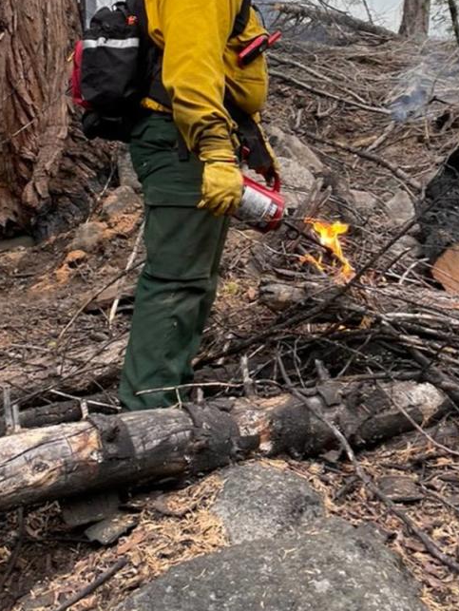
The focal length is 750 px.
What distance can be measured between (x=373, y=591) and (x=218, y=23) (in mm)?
1876

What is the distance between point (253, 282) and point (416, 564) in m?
2.08

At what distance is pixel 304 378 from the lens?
316 cm

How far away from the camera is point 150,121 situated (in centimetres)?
288

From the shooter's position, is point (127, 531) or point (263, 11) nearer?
point (127, 531)

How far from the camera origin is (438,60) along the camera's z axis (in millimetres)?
8278

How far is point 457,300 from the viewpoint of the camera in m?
3.46

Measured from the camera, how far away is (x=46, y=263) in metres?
4.85

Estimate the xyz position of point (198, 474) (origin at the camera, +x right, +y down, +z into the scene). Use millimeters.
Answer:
(-99, 552, 2627)

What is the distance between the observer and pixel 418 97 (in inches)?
299

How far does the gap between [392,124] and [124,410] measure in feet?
16.7

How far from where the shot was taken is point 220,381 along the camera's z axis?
308 cm

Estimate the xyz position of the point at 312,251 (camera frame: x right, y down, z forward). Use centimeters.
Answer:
(45, -30, 403)

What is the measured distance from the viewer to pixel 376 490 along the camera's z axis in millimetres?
2573

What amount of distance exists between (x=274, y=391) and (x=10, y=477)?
111cm

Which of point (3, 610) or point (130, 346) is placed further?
point (130, 346)

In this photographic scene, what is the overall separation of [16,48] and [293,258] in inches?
93.8

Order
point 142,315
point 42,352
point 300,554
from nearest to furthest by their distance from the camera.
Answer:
point 300,554, point 142,315, point 42,352

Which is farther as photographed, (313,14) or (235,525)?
(313,14)

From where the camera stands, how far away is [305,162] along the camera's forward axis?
5721mm

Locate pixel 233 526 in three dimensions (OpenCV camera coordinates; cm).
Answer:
(2, 66, 240)

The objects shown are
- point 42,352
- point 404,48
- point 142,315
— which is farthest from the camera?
point 404,48

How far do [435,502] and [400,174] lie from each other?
11.1ft
